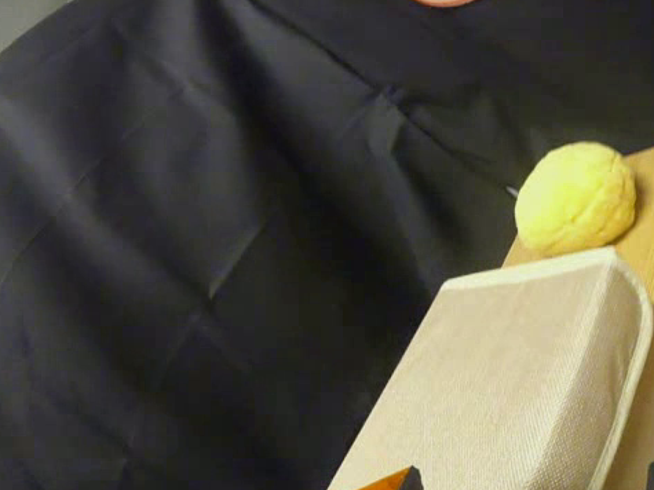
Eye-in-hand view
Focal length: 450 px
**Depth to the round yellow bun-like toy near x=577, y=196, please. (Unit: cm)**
43.3 centimetres

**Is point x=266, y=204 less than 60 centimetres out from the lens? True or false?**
false

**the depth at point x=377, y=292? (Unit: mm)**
947 millimetres

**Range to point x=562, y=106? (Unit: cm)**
73.1 centimetres

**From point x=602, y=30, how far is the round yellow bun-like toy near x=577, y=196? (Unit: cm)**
35.4 centimetres

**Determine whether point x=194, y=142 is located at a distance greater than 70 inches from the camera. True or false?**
false

